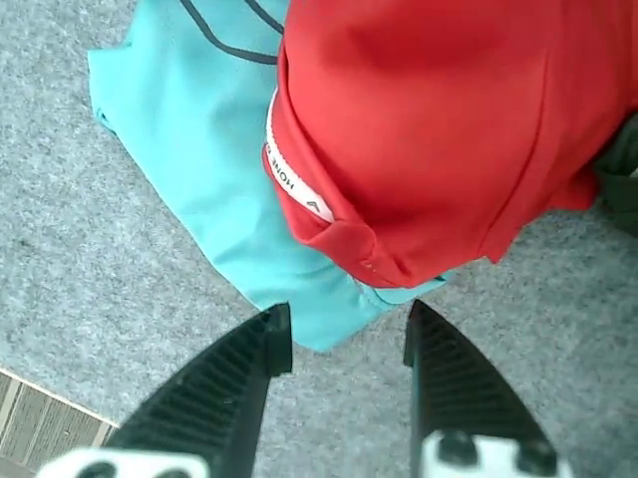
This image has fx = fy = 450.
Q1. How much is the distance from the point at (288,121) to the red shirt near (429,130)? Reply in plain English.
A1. The Euclidean distance from the point at (288,121) to the red shirt near (429,130) measures 1.7 in.

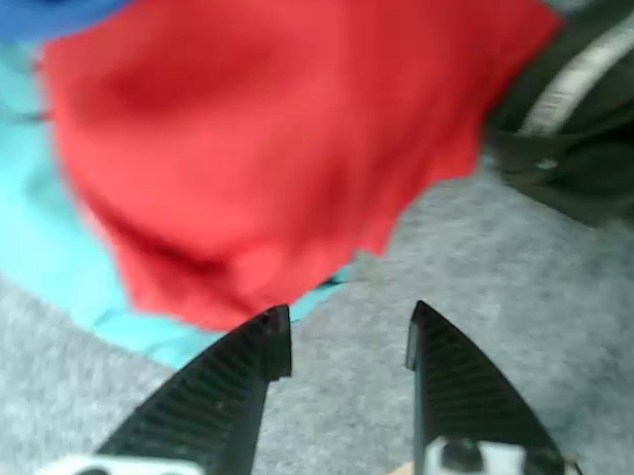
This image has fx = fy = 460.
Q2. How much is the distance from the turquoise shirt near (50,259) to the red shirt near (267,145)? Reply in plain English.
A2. The Euclidean distance from the turquoise shirt near (50,259) to the red shirt near (267,145) measures 4.0 in.

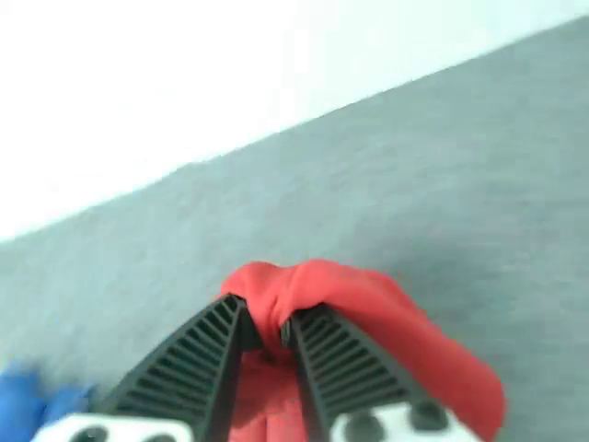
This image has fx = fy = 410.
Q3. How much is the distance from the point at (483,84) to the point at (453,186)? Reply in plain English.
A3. The Euclidean distance from the point at (483,84) to the point at (453,186) measures 5.7 in.

